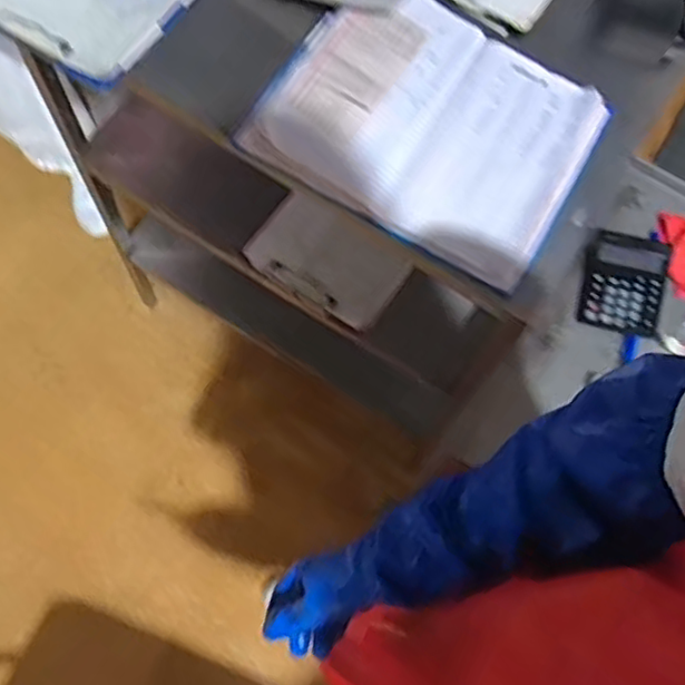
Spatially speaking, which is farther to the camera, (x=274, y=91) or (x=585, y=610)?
(x=274, y=91)

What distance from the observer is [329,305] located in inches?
43.84

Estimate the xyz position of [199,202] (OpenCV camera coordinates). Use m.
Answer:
(-0.250, -0.246, 1.255)

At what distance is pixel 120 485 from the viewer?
5.371 feet

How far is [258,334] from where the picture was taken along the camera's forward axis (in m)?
1.48

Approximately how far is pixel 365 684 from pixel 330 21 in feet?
2.97

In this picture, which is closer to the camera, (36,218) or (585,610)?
(585,610)

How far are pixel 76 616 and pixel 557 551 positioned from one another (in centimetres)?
132.0

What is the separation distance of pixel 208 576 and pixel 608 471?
1.30 meters

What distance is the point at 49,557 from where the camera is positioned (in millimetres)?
1569

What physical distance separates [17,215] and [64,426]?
0.63m

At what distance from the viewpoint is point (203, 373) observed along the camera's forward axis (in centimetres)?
172.4

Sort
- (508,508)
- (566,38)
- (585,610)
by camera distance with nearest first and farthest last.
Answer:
(585,610) → (508,508) → (566,38)

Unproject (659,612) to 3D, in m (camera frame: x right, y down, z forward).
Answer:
(0.154, 0.131, 0.344)

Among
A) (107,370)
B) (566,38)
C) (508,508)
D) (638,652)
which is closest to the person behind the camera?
(638,652)

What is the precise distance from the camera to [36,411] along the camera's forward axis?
1699 millimetres

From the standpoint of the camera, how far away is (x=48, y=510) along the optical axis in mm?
1600

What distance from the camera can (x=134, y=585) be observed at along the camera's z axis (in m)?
1.58

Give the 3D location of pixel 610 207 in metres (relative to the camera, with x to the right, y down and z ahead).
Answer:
(0.411, -0.206, 1.089)

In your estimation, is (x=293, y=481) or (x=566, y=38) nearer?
(x=566, y=38)

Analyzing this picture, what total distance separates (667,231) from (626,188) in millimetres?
88

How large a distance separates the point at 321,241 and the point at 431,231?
38.0 cm

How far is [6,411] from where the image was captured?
1687 millimetres
